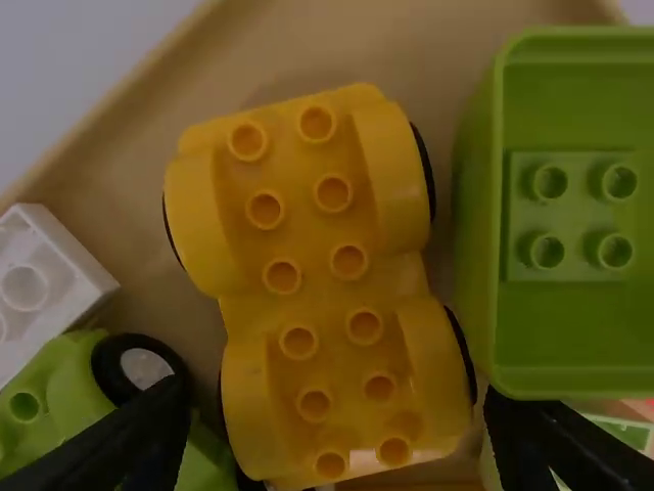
Q: How far do you reckon the point at <166, 288> is from the white block seen at <47, 281> in inches?
A: ~1.2 in
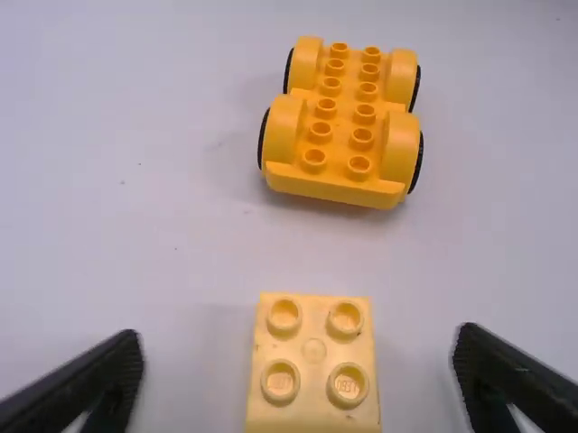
Q: How far do you reckon the four-stud block seen at <312, 361> is from the point at <358, 280> in inches?
A: ~1.7 in
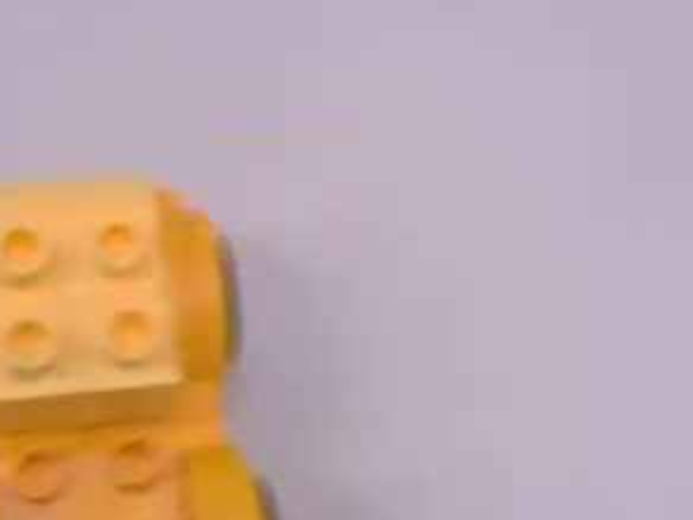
Q: How far do you reckon the taxi seen at <86, 459> is from the point at <471, 364> in inches?
A: ~3.4 in
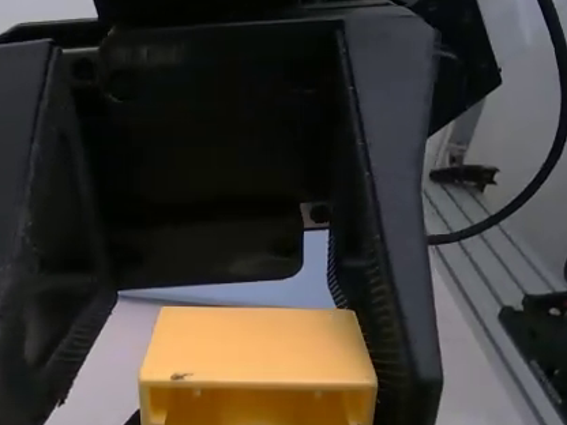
Q: How far do you reckon the block seen at <259, 349> is from the point at <254, 38> in inches?
A: ~2.8 in
